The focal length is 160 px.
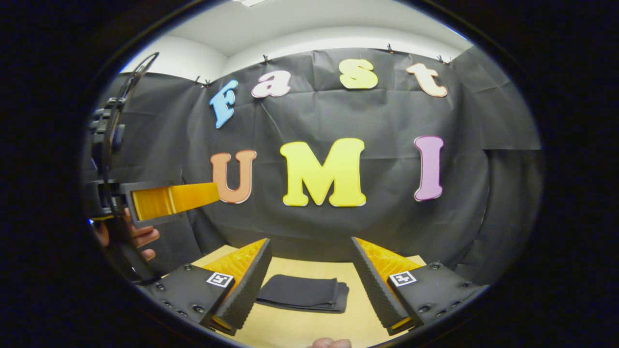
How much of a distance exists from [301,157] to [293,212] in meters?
0.30

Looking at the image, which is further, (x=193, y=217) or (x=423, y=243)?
(x=193, y=217)

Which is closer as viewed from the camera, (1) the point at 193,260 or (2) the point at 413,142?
(2) the point at 413,142

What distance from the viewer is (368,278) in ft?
0.28

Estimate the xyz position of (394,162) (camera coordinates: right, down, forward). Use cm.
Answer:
(36.6, -7.7, 60.2)

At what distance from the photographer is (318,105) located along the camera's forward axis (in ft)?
2.24

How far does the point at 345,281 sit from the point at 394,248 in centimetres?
30.3

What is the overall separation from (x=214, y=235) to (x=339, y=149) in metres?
0.97

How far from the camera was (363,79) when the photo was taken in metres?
0.62

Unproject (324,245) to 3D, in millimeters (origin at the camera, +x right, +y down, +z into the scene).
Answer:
(69, 371, 687)

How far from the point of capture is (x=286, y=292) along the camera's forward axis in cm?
39.7

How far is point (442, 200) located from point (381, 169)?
371 mm

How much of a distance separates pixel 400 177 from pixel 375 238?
33.3 centimetres

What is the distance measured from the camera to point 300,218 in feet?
2.32

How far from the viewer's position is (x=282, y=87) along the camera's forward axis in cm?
73.5

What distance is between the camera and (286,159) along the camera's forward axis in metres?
0.72

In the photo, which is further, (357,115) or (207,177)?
(207,177)

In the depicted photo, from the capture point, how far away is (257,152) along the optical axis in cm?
76.4

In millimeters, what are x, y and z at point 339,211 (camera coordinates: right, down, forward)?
(127, 169, 665)

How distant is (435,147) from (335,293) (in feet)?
2.65

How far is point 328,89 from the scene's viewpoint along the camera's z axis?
673mm
